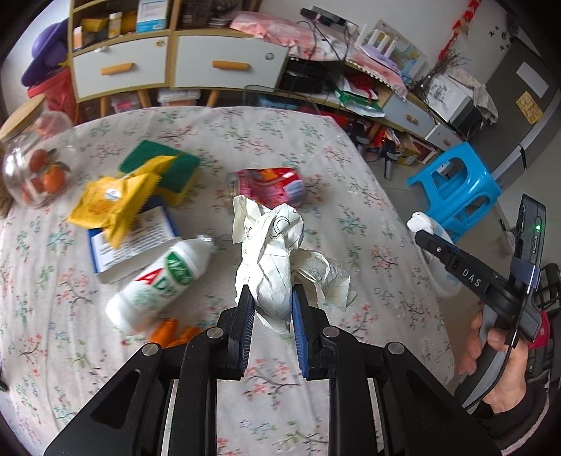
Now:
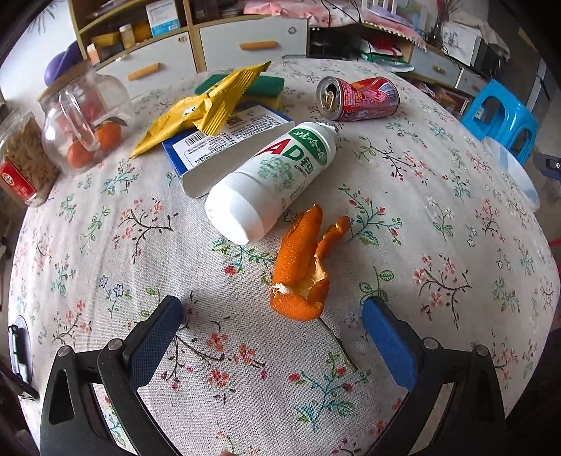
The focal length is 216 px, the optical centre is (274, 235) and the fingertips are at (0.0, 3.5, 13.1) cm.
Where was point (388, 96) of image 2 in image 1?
[291, 199]
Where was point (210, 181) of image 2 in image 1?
[116, 276]
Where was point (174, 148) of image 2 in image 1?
[93, 242]
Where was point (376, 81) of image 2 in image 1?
[289, 173]
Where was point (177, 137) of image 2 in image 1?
[96, 230]
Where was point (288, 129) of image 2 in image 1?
[169, 248]
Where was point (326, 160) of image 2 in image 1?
[193, 279]
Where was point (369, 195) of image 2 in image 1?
[226, 304]
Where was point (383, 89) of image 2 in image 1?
[290, 188]
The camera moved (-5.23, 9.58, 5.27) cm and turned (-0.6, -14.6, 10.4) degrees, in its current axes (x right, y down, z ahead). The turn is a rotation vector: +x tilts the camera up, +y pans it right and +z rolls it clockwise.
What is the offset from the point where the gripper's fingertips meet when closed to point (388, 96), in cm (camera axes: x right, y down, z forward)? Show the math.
Same point in image 1: (291, 199)
Lens distortion: too large to triangulate
Depth by eye ≈ 16.8 cm
Right of the camera ≈ 11.9 cm
Down from the camera ≈ -14.6 cm
From the fingertips = (right, down, depth) − fingertips = (11.9, -14.6, 16.8) − (0.0, 3.5, 13.1) = (11.9, -18.1, 3.7) cm
If I closed now, would that point be between the fingertips? no
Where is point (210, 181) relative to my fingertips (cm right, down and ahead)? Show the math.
Same point in image 1: (116, 276)
Lens distortion: too large to triangulate
Depth by eye ≈ 14.0 cm
Right of the camera ≈ -4.4 cm
Down from the camera ≈ -3.7 cm
From the fingertips = (right, down, depth) − fingertips = (-4.4, -3.7, 14.0) − (0.0, 3.5, 13.1) = (-4.4, -7.2, 0.9) cm
If I closed now, would that point be between the fingertips? no
